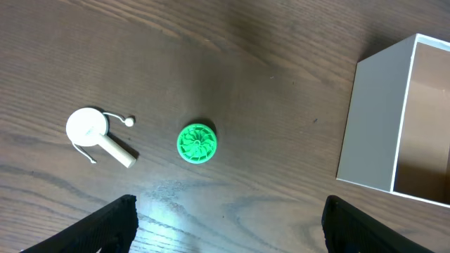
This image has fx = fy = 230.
Operator: Moving forward 28cm, would the gripper's fingertips go farther than the green round toy?
a: No
b: Yes
Robot: b
Operator: From the gripper, is the green round toy toward the right or left edge of the image?
a: left
b: right
Robot: a
Operator: Compared with the green round toy, is the box at x=394, y=161 on the right or the left in the picture?
a: left
b: right
Robot: b
